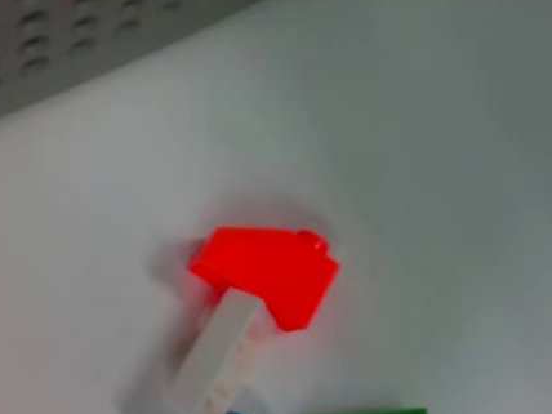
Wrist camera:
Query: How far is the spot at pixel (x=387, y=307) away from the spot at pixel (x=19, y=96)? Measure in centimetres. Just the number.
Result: 11
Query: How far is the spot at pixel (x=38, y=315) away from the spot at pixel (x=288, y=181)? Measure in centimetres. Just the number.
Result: 7
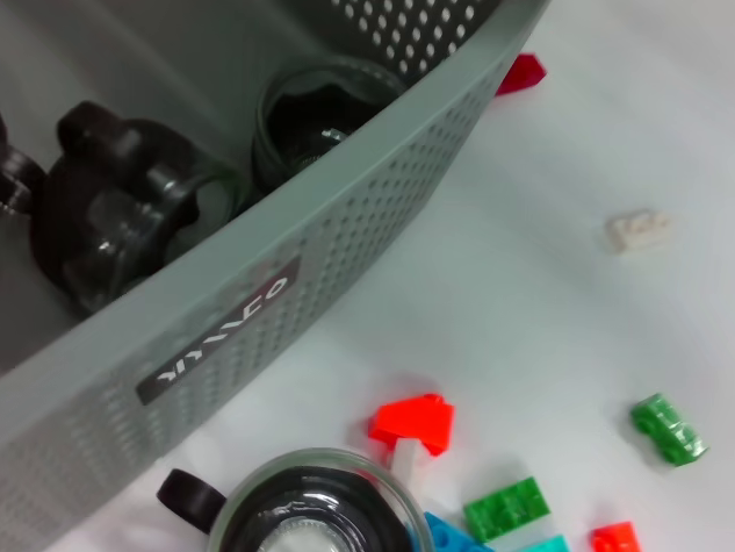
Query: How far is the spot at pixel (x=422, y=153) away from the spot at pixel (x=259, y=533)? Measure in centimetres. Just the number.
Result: 15
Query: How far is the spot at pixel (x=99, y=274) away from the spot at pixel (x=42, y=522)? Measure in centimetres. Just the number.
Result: 9
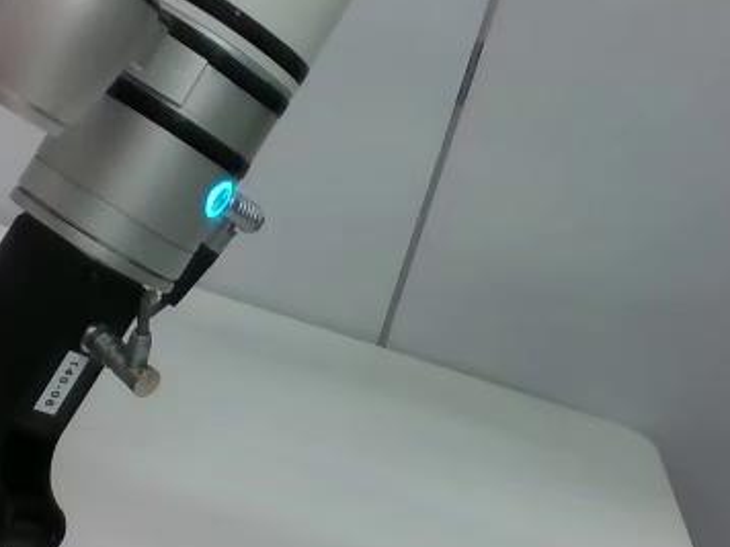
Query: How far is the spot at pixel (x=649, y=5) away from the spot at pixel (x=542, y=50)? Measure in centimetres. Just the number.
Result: 7
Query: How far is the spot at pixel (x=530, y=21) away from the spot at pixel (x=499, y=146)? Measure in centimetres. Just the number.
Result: 8
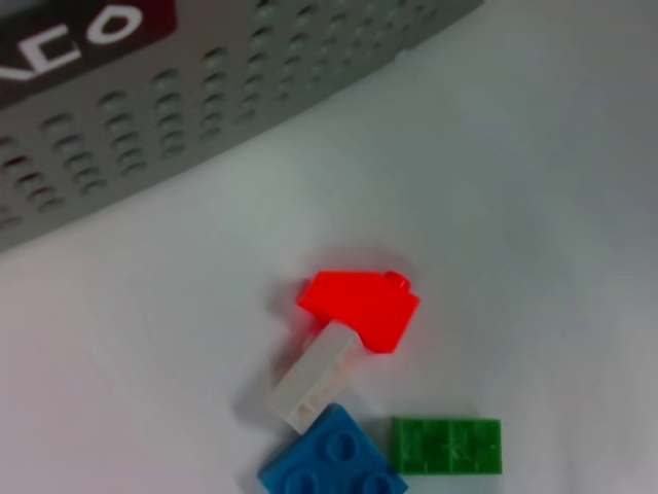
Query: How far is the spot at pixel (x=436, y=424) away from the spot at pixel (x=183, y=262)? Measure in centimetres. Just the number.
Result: 9
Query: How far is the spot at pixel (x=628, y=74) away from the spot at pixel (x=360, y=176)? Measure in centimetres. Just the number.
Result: 11
